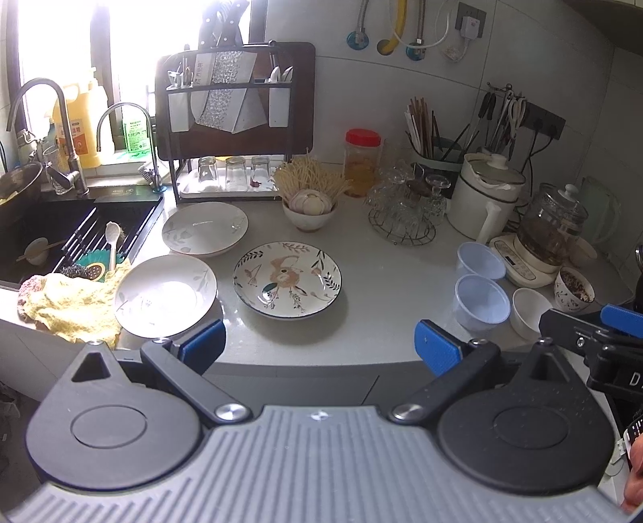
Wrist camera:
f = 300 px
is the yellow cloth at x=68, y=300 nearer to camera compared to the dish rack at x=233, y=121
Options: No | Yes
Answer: Yes
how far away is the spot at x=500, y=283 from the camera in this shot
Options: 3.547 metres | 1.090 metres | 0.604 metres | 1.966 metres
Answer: 0.604 metres
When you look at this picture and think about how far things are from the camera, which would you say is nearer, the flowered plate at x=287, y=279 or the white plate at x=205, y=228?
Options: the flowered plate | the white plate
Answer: the flowered plate
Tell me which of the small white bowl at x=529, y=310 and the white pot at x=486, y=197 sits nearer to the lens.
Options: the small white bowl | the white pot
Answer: the small white bowl
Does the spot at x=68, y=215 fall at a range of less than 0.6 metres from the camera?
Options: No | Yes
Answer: No
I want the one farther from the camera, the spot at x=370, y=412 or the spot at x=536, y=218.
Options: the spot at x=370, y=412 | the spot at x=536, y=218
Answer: the spot at x=536, y=218
